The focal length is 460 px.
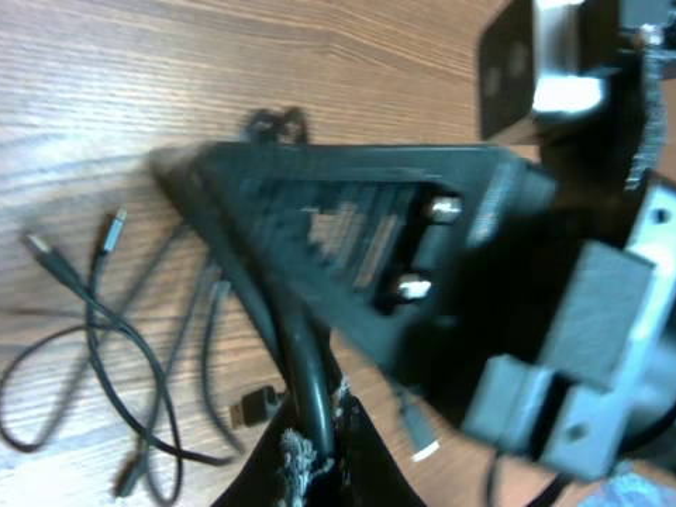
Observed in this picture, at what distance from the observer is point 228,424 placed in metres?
0.36

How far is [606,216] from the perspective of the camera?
0.10 meters

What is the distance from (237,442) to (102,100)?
0.882 ft

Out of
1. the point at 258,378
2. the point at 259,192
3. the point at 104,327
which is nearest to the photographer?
the point at 259,192

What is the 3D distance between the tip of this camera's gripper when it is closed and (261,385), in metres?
0.29

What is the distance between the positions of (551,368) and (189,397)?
0.989 feet

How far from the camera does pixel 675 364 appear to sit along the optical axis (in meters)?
0.11

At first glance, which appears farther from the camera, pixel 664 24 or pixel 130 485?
pixel 130 485

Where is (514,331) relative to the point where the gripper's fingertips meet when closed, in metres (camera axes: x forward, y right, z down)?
(0.005, 0.041, -0.017)

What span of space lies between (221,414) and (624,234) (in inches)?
12.81

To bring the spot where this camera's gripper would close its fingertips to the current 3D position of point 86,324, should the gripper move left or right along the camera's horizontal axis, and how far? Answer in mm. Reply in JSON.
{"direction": "left", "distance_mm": 160}

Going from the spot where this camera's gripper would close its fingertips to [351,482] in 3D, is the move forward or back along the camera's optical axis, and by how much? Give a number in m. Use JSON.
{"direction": "back", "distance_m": 0.035}

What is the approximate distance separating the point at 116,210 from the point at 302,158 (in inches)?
9.00

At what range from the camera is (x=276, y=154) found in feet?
0.39

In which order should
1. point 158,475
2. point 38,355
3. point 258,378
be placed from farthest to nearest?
1. point 258,378
2. point 158,475
3. point 38,355

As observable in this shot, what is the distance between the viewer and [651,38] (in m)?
0.12

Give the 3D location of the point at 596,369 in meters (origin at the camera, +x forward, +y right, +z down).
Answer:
(0.087, 0.049, 0.022)

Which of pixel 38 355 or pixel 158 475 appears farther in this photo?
pixel 158 475

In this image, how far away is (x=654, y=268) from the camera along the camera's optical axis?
0.294ft

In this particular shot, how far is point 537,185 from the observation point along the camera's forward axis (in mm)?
115

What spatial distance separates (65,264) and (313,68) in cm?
25.0

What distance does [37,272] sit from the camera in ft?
0.90

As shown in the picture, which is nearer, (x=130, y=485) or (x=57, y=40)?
(x=57, y=40)

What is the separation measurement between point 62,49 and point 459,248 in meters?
0.29

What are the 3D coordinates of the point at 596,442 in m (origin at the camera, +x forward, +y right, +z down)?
(0.087, 0.049, 0.036)

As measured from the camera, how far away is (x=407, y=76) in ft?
1.52

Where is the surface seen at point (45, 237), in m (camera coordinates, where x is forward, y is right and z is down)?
(0.276, -0.179, -0.010)
